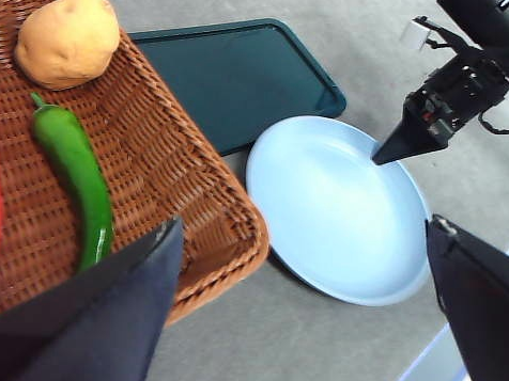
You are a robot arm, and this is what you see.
To line the gripper up with the pepper at column 77, row 172, it needs to move 16 centimetres left.
The horizontal offset in the image from the tool tip to the basket at column 186, row 188 is 9 centimetres left.
The camera depth at the basket at column 186, row 188 is 38 centimetres.
Only counting the approach direction, the pepper at column 77, row 172 is forward of the fingertip plane by 20 centimetres.
